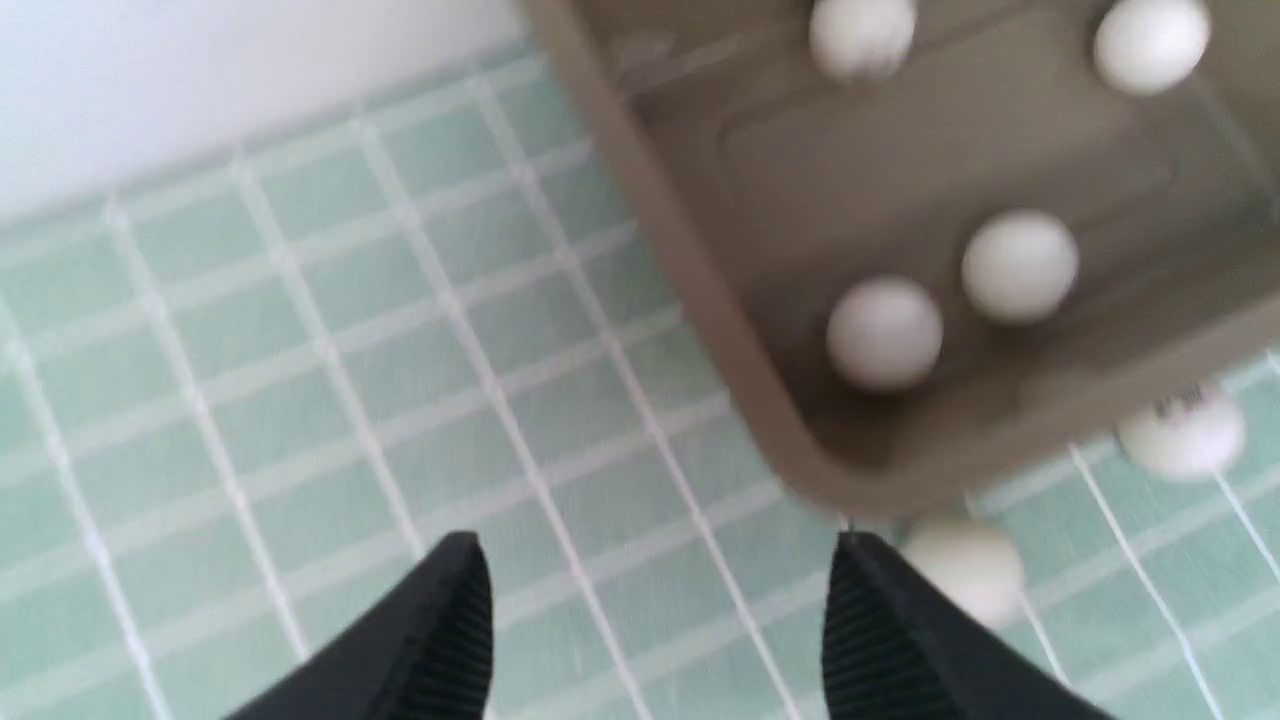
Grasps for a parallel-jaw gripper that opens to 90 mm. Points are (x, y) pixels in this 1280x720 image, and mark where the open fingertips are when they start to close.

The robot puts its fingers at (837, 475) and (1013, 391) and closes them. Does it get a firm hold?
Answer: No

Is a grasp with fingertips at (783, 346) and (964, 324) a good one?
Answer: Yes

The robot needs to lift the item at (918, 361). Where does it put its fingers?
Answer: [[782, 355], [966, 323]]

